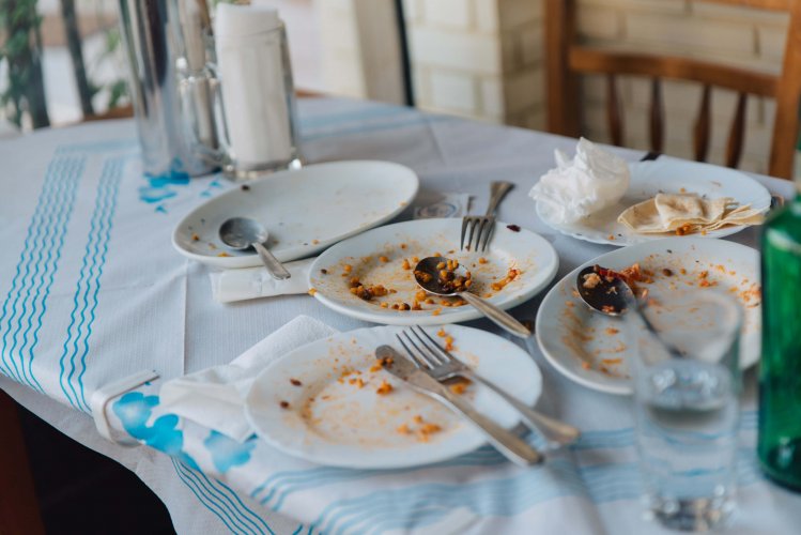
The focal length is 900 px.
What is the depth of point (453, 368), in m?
0.71
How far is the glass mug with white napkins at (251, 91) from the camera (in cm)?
120.0
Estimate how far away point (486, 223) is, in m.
0.99
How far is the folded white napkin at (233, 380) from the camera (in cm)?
74.7
